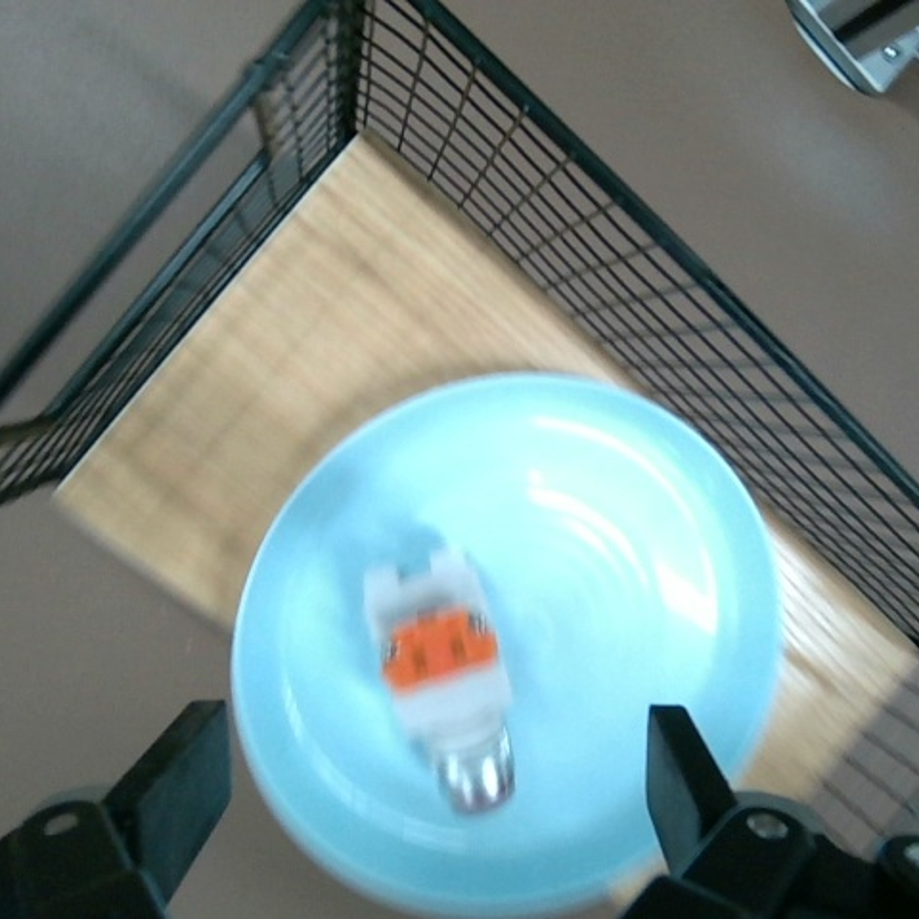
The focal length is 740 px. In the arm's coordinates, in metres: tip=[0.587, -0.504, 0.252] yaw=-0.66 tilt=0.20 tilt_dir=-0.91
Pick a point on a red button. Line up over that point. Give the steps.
Red button: pixel (437, 661)
Spot straight below the gripper: (412, 654)
Error right in the picture ~ 0.007 m
Error up in the picture ~ -0.003 m
Picture right, in the arm's axes = (cos(yaw), sin(yaw)) = (cos(-0.66), sin(-0.66)) = (0.790, -0.613)
Picture up, in the arm's axes = (-sin(yaw), cos(yaw)) = (0.613, 0.790)
Move = error right * picture right + error up * picture up = 0.007 * (0.790, -0.613) + (-0.003) * (0.613, 0.790) = (0.004, -0.007) m
Goal = tip + move = (0.587, -0.504) + (0.004, -0.007) = (0.591, -0.511) m
Distance to move = sqrt(0.004**2 + (-0.007)**2) = 0.008 m
Lined up to begin with (within 0.02 m)? 0.008 < 0.02, so yes
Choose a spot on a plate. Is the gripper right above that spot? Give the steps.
Plate: pixel (632, 577)
Spot straight below the gripper: (412, 654)
Error right in the picture ~ 0.081 m
Error up in the picture ~ 0.008 m
Picture right, in the arm's axes = (cos(yaw), sin(yaw)) = (cos(-0.66), sin(-0.66)) = (0.790, -0.613)
Picture up, in the arm's axes = (-sin(yaw), cos(yaw)) = (0.613, 0.790)
Move = error right * picture right + error up * picture up = 0.081 * (0.790, -0.613) + 0.008 * (0.613, 0.790) = (0.069, -0.043) m
Goal = tip + move = (0.587, -0.504) + (0.069, -0.043) = (0.656, -0.547) m
Distance to move = sqrt(0.069**2 + (-0.043)**2) = 0.081 m
Lined up (within 0.02 m)? 0.081 >= 0.02, so no
